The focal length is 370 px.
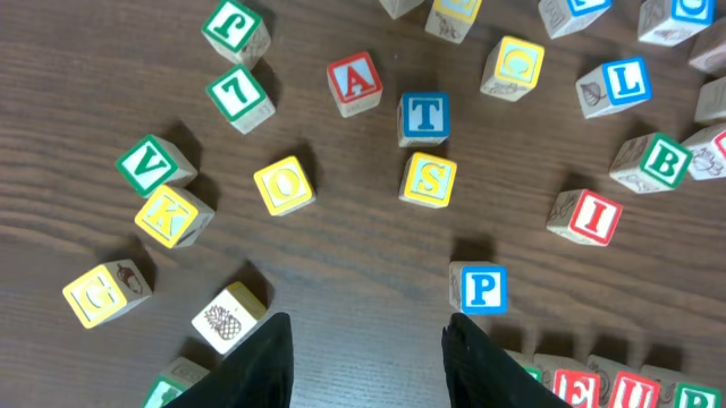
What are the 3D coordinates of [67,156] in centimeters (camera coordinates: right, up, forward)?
(-21.2, 3.4, 25.9)

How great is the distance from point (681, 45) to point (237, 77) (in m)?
0.332

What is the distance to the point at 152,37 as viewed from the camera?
0.266m

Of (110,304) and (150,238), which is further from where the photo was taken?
(150,238)

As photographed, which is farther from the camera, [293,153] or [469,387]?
[293,153]

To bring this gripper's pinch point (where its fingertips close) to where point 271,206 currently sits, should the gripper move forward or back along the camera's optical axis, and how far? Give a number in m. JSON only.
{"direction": "forward", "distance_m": 0.138}

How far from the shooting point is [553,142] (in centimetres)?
27.4

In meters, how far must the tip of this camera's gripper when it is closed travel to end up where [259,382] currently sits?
0.032

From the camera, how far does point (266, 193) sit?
0.766ft

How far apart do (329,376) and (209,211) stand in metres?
0.143

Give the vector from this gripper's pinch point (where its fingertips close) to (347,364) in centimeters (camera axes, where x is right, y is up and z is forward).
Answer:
(-1.2, -7.9, 16.4)

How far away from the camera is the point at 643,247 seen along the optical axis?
273 mm

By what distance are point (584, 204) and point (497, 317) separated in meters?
0.099

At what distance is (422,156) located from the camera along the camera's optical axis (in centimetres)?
23.9

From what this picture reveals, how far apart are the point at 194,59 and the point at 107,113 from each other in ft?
0.241

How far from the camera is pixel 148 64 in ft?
0.869

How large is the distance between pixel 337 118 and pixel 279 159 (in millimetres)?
51

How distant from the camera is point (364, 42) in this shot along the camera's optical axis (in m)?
0.272

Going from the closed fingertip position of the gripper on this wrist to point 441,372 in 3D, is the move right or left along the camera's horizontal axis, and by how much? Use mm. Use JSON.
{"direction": "right", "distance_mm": 55}

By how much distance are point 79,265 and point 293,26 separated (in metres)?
0.229

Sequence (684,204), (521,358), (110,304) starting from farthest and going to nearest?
1. (684,204)
2. (521,358)
3. (110,304)

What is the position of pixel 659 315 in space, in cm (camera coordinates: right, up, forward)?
(21.8, -8.3, 27.1)

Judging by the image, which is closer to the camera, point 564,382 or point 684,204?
point 564,382

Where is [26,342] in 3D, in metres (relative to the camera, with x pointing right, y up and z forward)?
(-0.234, -0.096, 0.252)

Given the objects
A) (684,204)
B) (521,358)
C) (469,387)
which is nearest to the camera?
(469,387)

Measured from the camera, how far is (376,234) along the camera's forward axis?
10.44 inches

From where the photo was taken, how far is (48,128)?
0.853 ft
